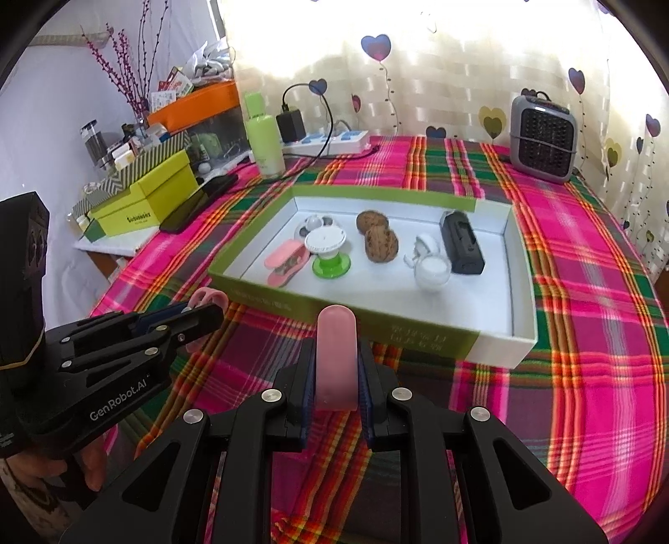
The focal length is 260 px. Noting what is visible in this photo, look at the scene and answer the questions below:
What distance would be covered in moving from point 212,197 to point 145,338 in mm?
337

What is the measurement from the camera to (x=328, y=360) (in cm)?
10.4

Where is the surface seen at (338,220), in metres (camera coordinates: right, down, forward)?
(0.006, -0.064, 0.270)

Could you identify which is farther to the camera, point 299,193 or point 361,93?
point 361,93

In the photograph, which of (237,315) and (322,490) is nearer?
(322,490)

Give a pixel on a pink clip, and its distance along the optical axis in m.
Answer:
(287, 262), 0.210 m

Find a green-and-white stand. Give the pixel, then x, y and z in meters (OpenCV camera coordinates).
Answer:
[328,251], at (-0.003, -0.022, 0.191)

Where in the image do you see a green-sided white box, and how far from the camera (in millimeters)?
(521,301), 142 millimeters

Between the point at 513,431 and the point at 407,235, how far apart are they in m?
0.189

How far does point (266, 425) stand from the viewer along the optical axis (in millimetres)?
67

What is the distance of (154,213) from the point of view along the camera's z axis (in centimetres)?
37.7

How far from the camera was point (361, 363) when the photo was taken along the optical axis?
99mm

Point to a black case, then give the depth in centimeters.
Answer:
[462,243], 18.6 centimeters

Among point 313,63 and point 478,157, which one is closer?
point 478,157

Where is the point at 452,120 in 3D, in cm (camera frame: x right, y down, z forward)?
(25.4, -34.0, 42.6)

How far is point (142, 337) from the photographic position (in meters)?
0.104

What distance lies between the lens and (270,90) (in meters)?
0.502

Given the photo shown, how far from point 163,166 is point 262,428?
505 millimetres

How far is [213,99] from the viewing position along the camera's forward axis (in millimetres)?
433

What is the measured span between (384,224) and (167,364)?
0.200 meters

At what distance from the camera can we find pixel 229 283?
19.0 centimetres

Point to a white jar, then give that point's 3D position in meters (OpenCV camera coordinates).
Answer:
(433,270), at (0.073, -0.007, 0.177)
